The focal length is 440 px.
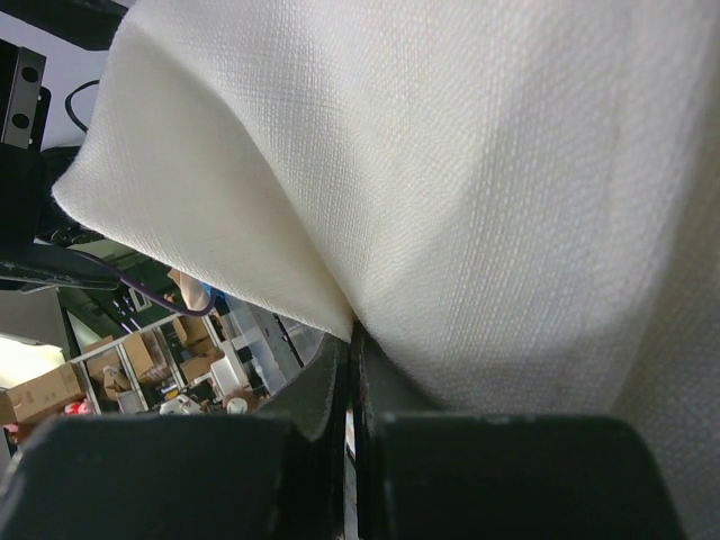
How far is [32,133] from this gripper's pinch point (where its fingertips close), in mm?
174

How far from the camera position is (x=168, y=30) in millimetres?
109

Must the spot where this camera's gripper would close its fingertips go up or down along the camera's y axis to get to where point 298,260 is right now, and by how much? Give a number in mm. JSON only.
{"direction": "up", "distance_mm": 24}

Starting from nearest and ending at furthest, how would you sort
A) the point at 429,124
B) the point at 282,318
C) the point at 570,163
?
the point at 570,163
the point at 429,124
the point at 282,318

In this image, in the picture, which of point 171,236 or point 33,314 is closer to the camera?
point 171,236

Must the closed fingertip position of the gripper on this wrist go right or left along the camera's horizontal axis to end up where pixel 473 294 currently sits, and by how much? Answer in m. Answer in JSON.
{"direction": "right", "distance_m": 0.022}

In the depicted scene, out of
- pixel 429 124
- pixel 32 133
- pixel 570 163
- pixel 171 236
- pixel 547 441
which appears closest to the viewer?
pixel 547 441

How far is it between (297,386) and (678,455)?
2.54 inches

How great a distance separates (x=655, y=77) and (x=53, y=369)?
144.98 inches

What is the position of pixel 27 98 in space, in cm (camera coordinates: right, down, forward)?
(-14.6, -7.6, 19.2)

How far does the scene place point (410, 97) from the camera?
76mm

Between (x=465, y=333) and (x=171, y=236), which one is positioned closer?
(x=465, y=333)

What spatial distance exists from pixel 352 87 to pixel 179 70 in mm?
54

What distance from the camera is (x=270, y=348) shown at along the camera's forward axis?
46.0 centimetres

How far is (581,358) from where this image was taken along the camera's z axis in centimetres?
6.5

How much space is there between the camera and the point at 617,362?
6.1 cm

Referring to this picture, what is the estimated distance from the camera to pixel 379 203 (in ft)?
0.320

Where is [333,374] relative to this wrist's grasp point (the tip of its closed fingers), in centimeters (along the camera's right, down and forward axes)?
(-0.3, 0.2, -5.1)

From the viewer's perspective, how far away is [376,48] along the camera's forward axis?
79 mm

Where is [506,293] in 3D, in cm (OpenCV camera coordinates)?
(2.4, 0.3, 7.0)

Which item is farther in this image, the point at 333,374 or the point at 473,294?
the point at 333,374

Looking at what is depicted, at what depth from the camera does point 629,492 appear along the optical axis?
3.0cm

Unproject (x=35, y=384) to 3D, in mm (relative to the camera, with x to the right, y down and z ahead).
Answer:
(-2148, 753, 2898)

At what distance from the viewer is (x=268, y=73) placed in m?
0.103

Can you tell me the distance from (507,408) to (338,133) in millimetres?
68

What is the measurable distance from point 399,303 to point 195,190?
6.6cm

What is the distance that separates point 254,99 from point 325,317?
0.061 m
